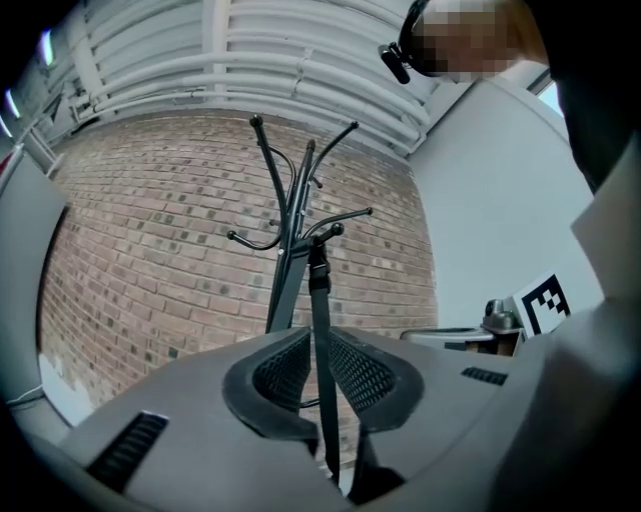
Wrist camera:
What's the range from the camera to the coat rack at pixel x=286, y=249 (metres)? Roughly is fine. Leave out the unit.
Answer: 0.28
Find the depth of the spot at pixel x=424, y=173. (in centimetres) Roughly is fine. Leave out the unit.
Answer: 108
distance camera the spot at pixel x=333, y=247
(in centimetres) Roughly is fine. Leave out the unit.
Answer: 69
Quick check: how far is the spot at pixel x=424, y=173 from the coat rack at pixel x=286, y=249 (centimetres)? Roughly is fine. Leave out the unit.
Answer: 144
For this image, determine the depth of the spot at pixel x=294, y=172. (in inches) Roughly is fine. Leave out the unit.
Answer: 15
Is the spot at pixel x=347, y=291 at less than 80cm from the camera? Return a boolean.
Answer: true
